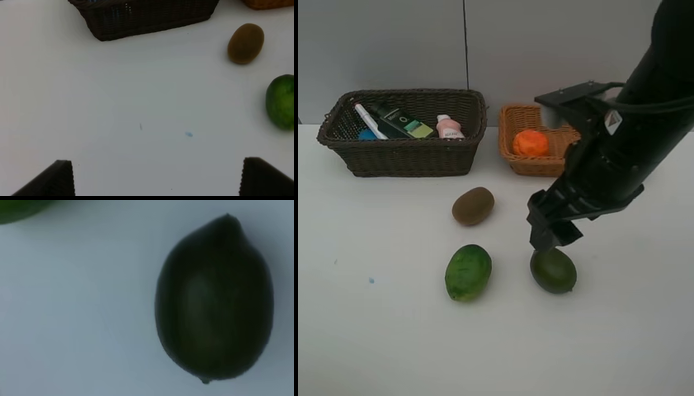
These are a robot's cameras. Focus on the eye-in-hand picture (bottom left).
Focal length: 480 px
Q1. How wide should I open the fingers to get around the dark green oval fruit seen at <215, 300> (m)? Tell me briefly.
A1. It's about 0.062 meters across.

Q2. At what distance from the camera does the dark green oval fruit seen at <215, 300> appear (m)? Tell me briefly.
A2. It's roughly 0.214 meters from the lens.

